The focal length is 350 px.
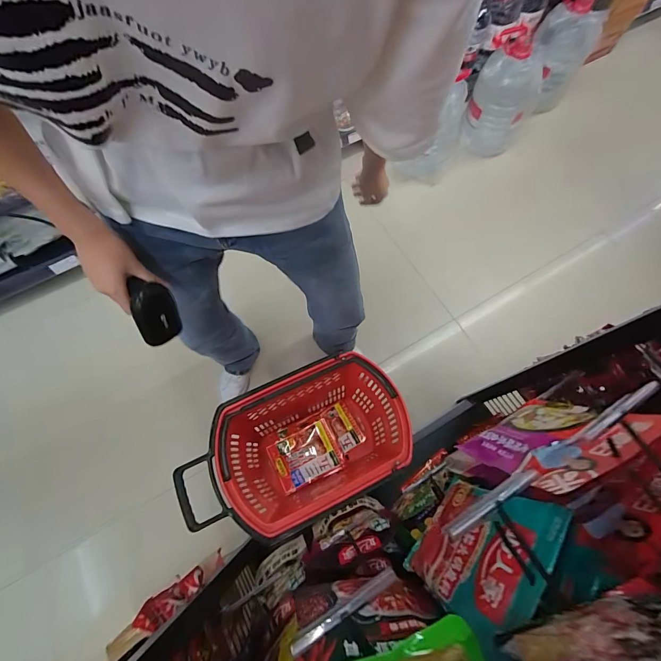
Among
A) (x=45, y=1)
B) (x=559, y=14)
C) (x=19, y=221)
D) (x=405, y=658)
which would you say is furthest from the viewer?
(x=559, y=14)

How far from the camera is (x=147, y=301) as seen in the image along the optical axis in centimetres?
50.9

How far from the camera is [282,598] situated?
0.644 metres

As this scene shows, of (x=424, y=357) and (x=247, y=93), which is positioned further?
(x=424, y=357)

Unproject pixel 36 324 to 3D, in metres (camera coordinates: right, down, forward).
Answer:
(-1.042, -0.020, 1.249)

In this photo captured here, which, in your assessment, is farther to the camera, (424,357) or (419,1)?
(424,357)

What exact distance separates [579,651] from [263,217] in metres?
0.527

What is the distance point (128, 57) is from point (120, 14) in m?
0.040

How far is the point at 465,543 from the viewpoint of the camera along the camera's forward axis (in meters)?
0.447

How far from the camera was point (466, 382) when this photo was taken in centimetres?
130.0

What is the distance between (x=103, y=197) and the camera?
1.461 ft

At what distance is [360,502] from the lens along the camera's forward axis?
0.799 m

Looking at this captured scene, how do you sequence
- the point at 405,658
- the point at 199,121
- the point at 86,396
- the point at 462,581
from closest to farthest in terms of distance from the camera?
the point at 405,658 → the point at 199,121 → the point at 462,581 → the point at 86,396

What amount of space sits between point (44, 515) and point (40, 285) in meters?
0.880

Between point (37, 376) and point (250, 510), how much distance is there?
0.950 metres

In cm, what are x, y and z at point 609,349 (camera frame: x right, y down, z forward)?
(52.1, 3.5, 65.8)

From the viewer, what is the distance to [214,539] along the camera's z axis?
115.0 centimetres

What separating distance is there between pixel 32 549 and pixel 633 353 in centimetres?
194.0

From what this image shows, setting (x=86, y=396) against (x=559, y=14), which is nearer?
(x=86, y=396)

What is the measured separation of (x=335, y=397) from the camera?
1164 millimetres

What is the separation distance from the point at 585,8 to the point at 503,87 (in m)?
0.406

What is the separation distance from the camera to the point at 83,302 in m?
1.366

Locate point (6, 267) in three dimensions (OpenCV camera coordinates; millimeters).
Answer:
(-1140, -223, 1239)
